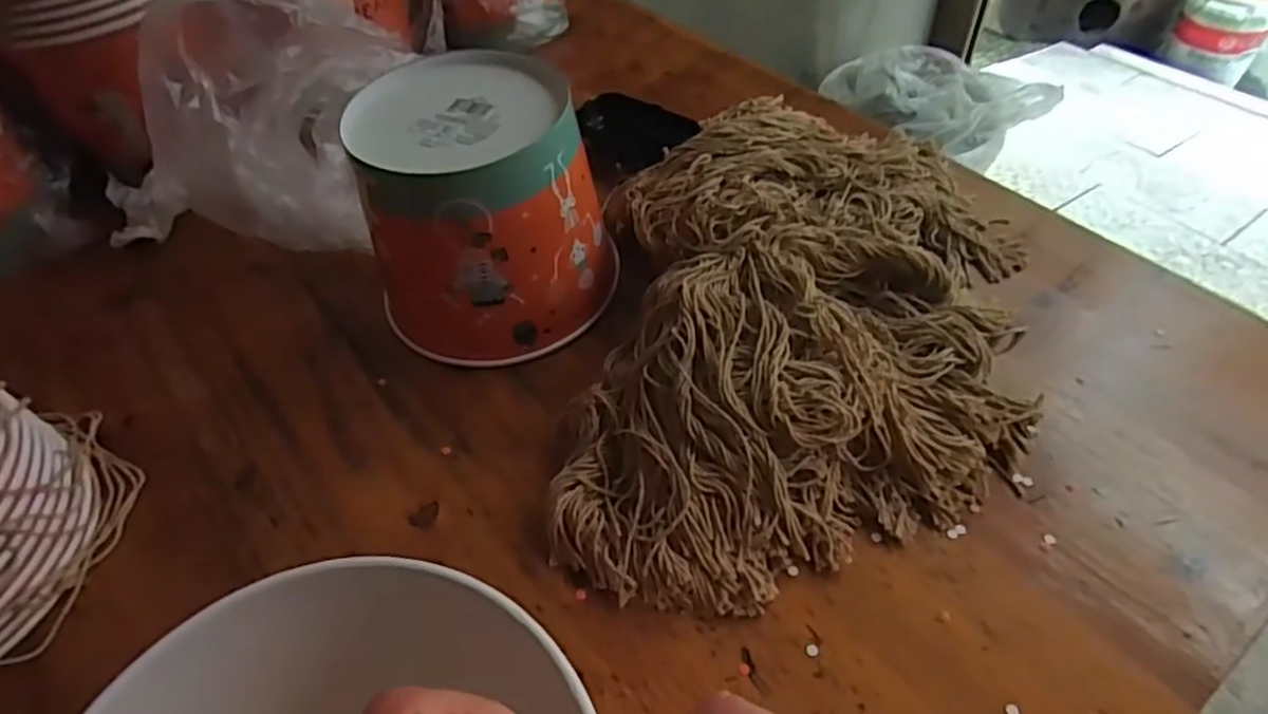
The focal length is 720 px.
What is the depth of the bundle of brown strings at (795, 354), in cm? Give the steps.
Edge pixels: (755, 99), (755, 616)
Actual span ≈ 30.1 cm
Apparent span = 616 − 99 = 517 px
Distance from the camera = focal length × actual span / apparent span = 720 × 30.1 / 517 = 41.9 cm
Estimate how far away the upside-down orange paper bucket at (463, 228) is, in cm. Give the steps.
Edge pixels: (443, 54), (523, 360)
Actual span ≈ 19.5 cm
Apparent span = √((523 − 443)² + (360 − 54)²) = 316 px
Distance from the camera = focal length × actual span / apparent span = 720 × 19.5 / 316 = 44.4 cm
